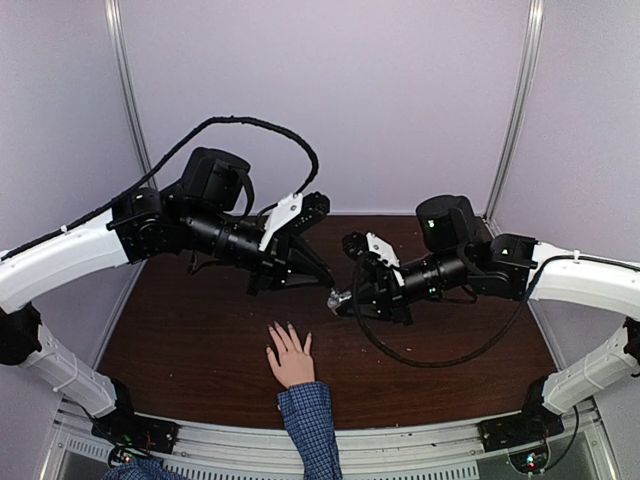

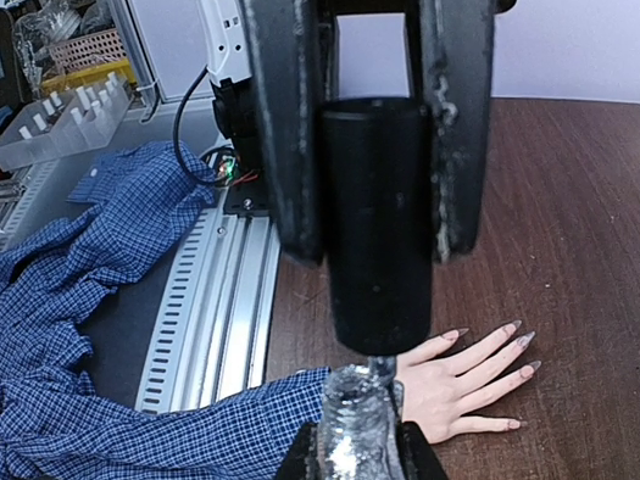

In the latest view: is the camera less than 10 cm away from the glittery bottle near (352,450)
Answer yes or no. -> Yes
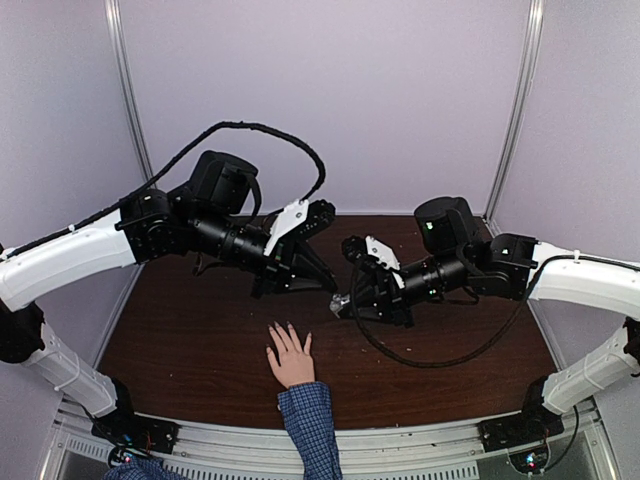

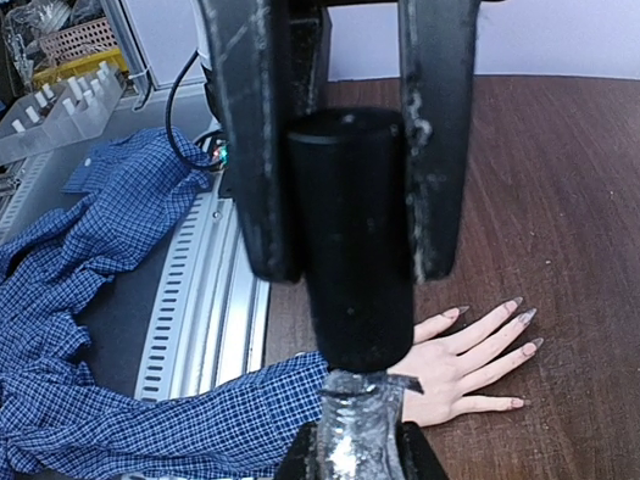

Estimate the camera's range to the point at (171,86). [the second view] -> Around 69.9 cm
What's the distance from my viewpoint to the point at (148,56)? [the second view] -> Around 65.2 cm
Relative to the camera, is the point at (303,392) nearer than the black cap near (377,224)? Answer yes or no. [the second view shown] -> No
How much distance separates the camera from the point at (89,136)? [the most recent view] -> Around 64.3 cm
